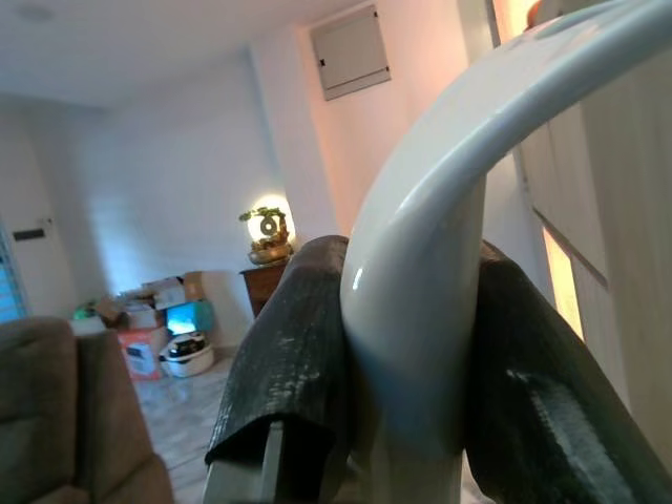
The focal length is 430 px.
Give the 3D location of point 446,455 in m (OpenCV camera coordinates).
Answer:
(0.018, 0.034, 0.069)

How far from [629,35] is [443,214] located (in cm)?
3.6

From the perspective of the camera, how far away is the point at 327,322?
61mm

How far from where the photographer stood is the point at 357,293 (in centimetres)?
6.0

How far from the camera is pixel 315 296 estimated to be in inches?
2.56

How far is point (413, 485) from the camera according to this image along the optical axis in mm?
71

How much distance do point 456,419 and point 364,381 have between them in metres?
0.016

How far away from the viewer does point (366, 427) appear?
0.066 m

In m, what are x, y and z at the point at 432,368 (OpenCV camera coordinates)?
(0.014, 0.018, 0.061)

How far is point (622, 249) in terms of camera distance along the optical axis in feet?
1.948

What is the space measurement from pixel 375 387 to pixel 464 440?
19mm

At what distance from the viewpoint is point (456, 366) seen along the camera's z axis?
63 millimetres

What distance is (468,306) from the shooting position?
6.0 cm

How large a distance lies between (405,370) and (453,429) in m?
0.015

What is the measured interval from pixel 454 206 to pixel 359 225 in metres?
0.015

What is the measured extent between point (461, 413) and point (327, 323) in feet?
0.086

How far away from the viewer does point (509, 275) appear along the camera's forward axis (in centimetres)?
6.8

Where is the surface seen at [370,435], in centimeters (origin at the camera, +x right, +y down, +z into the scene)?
(0.6, 3.0, 6.7)
